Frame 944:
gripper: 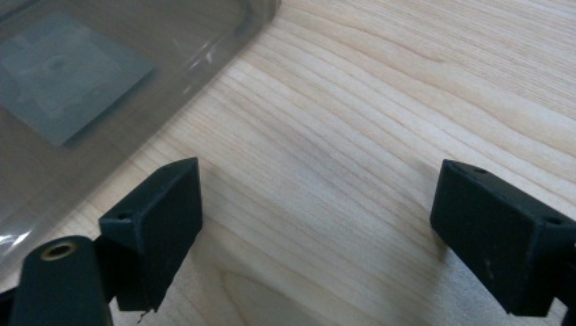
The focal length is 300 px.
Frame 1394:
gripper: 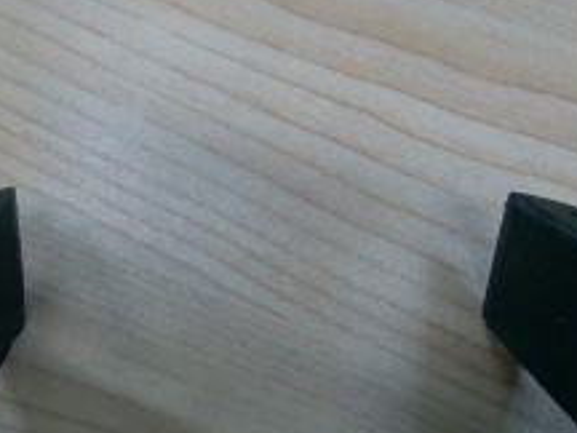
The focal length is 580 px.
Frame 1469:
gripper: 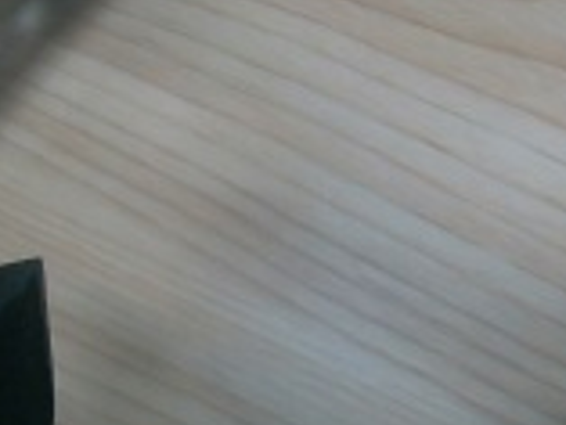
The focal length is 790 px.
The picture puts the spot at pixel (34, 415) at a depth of 8.5 centimetres.
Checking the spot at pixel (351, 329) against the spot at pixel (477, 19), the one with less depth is the spot at pixel (351, 329).
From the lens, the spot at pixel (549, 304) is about 12.0 centimetres away.
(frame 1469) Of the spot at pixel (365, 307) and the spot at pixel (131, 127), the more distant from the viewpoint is the spot at pixel (131, 127).
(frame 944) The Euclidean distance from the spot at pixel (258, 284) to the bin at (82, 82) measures 11.7 centimetres.
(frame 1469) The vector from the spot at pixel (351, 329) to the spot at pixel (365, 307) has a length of 0.4 centimetres.
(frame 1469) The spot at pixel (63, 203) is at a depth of 13.9 centimetres.
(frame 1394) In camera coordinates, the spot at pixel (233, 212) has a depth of 10.9 centimetres.
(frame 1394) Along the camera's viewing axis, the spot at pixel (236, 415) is 9.4 centimetres out.
